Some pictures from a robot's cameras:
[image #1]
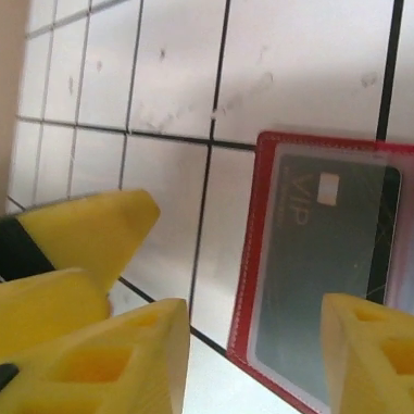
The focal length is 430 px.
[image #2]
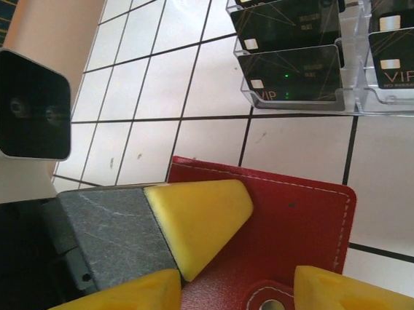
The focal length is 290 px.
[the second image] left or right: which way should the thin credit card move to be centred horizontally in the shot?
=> left
